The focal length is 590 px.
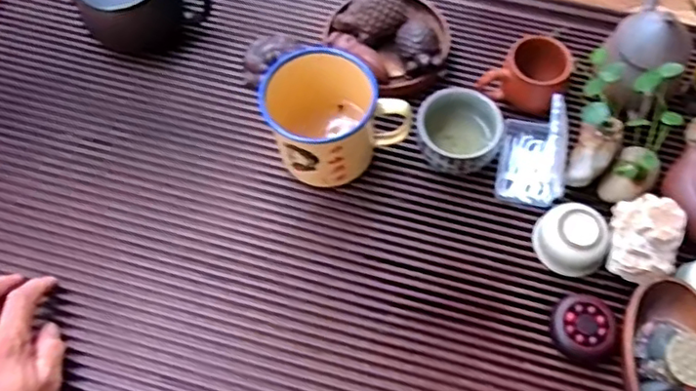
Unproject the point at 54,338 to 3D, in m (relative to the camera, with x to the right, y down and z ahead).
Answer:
(-0.231, 0.115, 0.488)

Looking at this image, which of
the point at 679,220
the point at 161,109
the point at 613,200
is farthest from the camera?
the point at 161,109

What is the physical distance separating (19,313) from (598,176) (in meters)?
0.49

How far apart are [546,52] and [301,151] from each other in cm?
24.8

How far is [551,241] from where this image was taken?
493mm

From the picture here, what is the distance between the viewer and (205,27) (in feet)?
2.10

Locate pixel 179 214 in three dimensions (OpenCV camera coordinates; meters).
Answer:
(-0.154, 0.018, 0.561)

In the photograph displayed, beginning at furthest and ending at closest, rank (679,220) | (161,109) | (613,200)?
1. (161,109)
2. (613,200)
3. (679,220)

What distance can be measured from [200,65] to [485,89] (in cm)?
29.2

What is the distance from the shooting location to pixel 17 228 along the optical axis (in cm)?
56.1

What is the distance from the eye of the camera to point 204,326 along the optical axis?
1.698ft

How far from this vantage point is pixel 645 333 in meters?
0.46

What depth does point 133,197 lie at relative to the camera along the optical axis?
1.881 ft

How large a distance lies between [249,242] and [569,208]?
0.29 metres

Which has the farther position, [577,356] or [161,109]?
[161,109]

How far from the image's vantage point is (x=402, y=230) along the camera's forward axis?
0.55m

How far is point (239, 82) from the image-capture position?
61.6 centimetres

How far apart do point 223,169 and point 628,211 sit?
1.223 ft

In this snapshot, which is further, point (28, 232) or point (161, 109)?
point (161, 109)

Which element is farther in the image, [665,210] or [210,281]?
[210,281]

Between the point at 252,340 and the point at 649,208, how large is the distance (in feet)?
1.16

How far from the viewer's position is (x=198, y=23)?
63.9 cm

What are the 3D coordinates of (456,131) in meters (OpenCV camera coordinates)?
(0.104, -0.060, 0.548)
